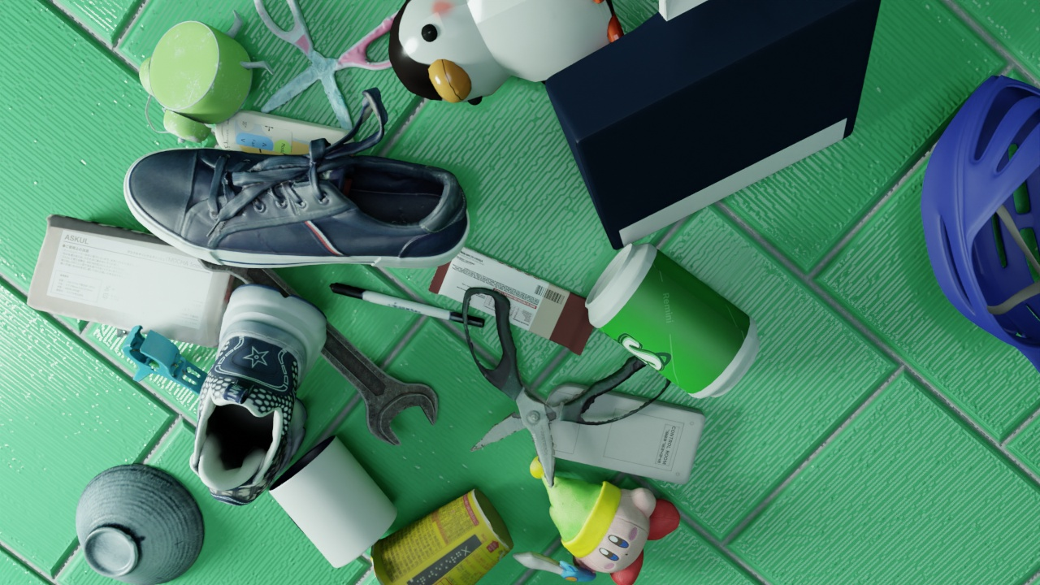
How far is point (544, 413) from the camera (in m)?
0.685
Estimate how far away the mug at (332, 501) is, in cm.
72.8
